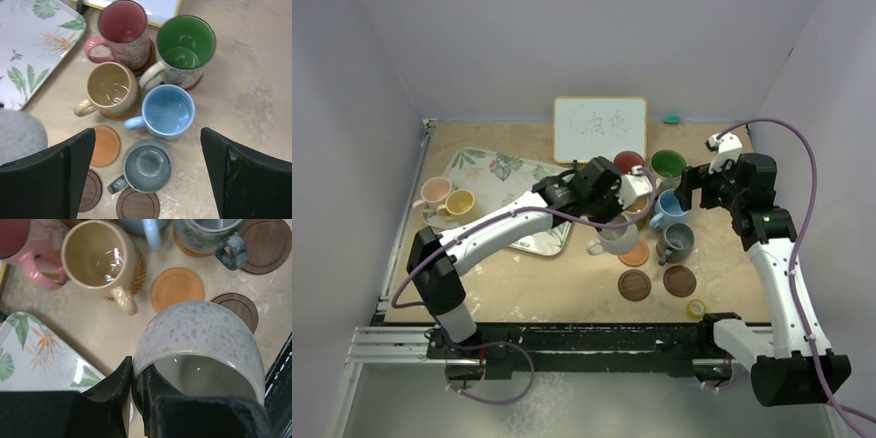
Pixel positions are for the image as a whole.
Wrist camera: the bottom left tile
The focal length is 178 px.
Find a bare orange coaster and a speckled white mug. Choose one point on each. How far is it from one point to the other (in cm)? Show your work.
Bare orange coaster: at (177, 289), depth ≈ 30.3 cm
Speckled white mug: at (200, 333), depth ≈ 10.1 cm
Difference across the image ≈ 7.4 cm
Depth difference = 30.3 - 10.1 = 20.2 cm
Distance = sqrt(difference across the image^2 + depth difference^2) = sqrt(7.4^2 + 20.2^2) = 21.5 cm
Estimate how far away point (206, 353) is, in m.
0.093
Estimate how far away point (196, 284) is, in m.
0.298
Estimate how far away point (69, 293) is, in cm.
33.1
